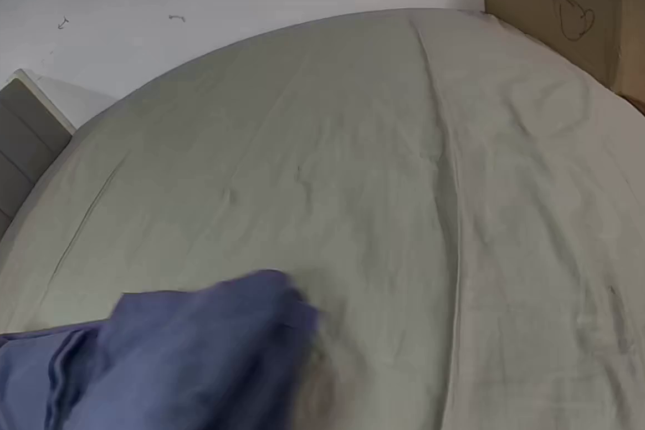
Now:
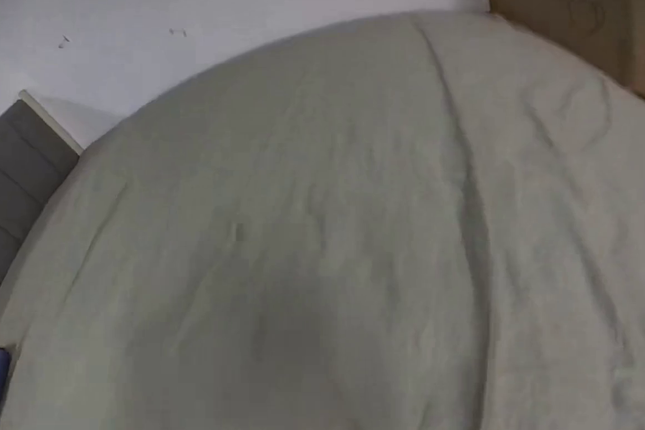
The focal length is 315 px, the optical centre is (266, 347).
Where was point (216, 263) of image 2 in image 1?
[210, 224]
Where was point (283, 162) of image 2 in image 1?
[274, 138]
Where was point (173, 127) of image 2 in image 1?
[169, 108]
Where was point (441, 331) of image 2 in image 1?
[413, 276]
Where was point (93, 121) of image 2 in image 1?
[87, 102]
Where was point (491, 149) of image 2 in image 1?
[465, 132]
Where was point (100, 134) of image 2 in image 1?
[93, 114]
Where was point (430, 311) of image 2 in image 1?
[403, 260]
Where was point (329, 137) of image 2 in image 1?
[318, 118]
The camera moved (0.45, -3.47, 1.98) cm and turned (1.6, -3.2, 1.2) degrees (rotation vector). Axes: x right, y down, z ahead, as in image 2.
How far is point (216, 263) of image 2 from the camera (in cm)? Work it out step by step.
Match in image 1: (210, 224)
Lens distortion: too large to triangulate
Depth by eye ≈ 27.1 cm
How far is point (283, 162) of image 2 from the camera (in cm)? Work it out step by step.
Match in image 1: (274, 138)
Lens distortion: too large to triangulate
Depth by eye ≈ 29.8 cm
